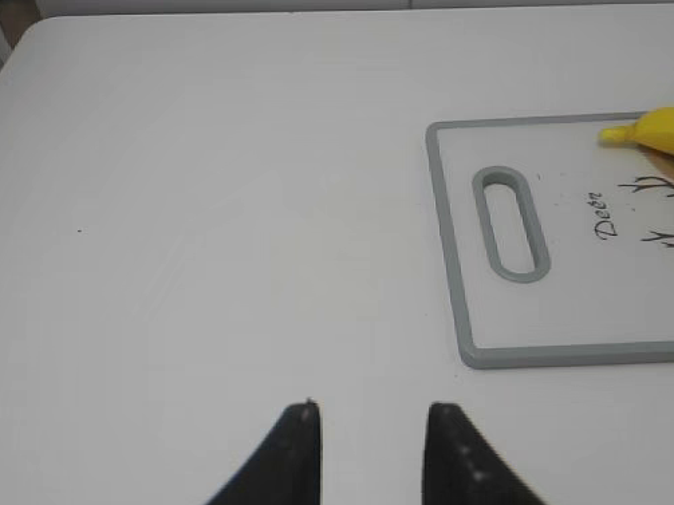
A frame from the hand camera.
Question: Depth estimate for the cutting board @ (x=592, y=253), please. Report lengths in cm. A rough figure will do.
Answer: roughly 44 cm

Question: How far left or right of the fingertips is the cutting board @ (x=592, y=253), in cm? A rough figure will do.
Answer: 15 cm to the right

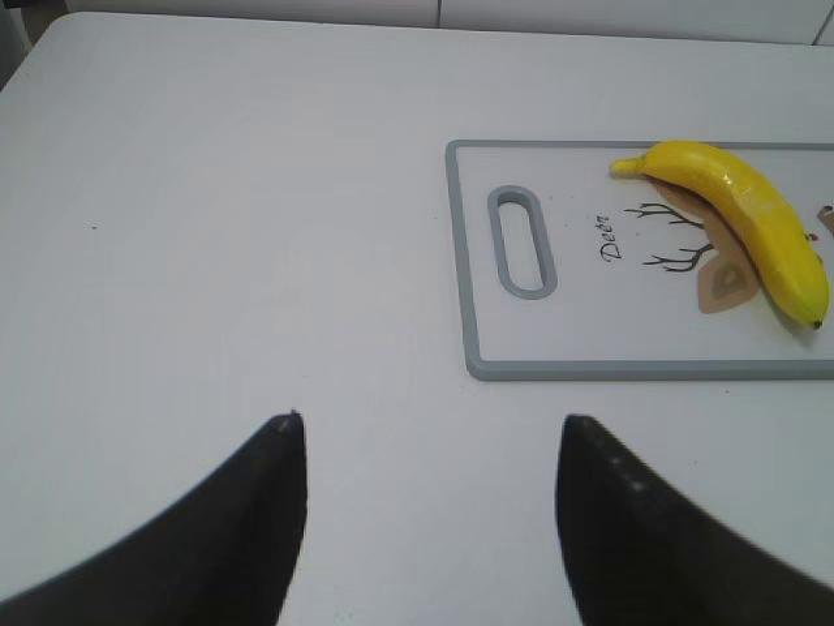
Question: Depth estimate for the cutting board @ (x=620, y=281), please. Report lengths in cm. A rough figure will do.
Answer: roughly 44 cm

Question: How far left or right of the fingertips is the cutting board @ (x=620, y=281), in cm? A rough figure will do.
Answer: 13 cm to the right

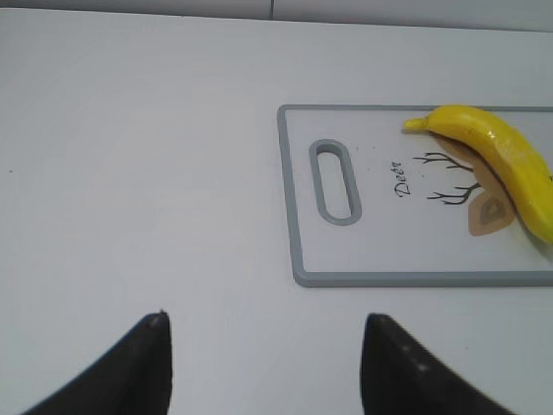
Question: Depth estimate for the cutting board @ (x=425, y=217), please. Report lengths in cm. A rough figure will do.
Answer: roughly 44 cm

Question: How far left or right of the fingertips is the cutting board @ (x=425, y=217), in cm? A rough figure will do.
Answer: 15 cm to the right

